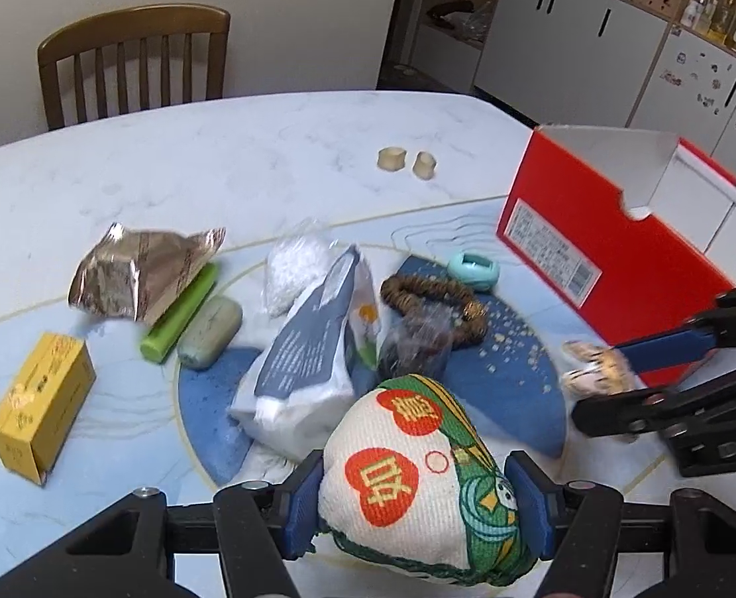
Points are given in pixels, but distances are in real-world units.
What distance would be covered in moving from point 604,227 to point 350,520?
0.297 meters

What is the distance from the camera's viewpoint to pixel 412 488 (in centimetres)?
12.2

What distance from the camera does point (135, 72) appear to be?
3.301 ft

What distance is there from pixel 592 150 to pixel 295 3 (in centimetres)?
104.7

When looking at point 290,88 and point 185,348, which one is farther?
point 290,88

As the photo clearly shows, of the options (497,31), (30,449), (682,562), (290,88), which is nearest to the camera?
(682,562)

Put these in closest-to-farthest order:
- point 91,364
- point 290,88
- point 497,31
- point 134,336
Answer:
point 91,364, point 134,336, point 290,88, point 497,31

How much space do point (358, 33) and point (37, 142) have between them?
3.556ft

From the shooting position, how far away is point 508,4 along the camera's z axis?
2.258 meters

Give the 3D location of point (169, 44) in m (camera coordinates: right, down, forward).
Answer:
(-0.481, -0.608, 1.006)

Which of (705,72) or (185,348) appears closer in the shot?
(185,348)

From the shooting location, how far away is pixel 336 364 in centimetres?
22.1

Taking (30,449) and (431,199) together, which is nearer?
(30,449)

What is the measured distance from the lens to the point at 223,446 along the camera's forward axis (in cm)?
25.0

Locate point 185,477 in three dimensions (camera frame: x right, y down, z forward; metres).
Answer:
(-0.096, 0.089, 0.232)

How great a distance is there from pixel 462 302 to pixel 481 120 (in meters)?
0.408

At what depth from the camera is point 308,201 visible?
1.413ft

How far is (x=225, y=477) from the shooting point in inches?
9.32

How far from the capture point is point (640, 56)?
175.0 centimetres

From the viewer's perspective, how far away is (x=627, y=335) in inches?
13.19

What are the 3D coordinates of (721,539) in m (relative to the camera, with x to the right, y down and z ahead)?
(0.067, 0.045, 0.068)

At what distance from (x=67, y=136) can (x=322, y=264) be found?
38.6 centimetres

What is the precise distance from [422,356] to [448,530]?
0.148m
